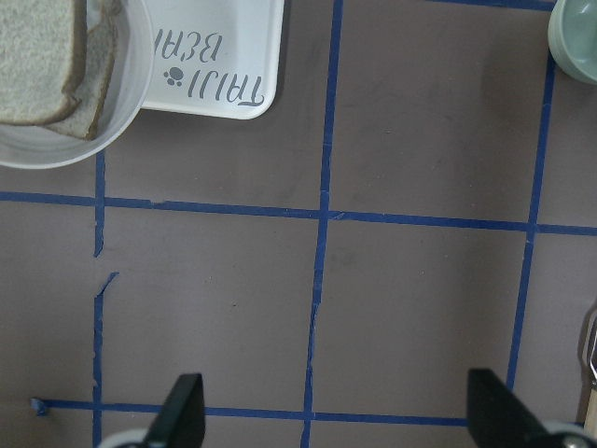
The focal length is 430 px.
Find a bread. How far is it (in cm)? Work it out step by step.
Pixel: (79, 125)
Opposite edges: (69, 136), (115, 33)
Apparent size = sqrt((115 - 69)**2 + (136 - 33)**2) = 113 px
Real size ~ 9.3 cm
Depth = focal length * real size / apparent size = 430 * 9.3 / 113 = 35.4 cm
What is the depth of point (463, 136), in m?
0.474
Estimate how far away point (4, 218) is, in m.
0.468
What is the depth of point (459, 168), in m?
0.478
